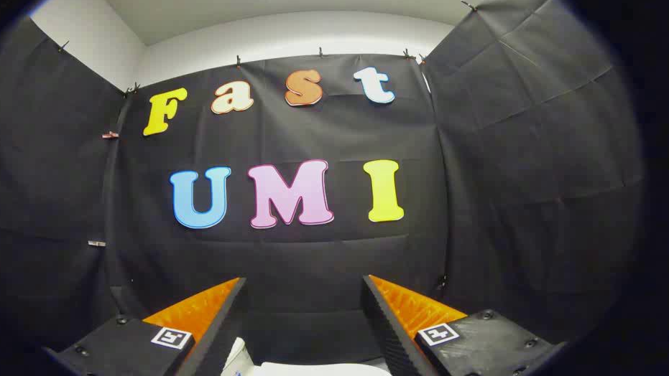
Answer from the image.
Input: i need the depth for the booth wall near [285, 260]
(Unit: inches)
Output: ~35.6 inches
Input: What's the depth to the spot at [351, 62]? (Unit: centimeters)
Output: ~125.5 centimeters
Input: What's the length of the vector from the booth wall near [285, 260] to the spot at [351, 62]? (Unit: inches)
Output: ~51.6 inches
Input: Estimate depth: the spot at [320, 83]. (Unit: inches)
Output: ~46.7 inches
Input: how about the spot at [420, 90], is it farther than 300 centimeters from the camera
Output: no
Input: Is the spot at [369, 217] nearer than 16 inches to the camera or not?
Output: no
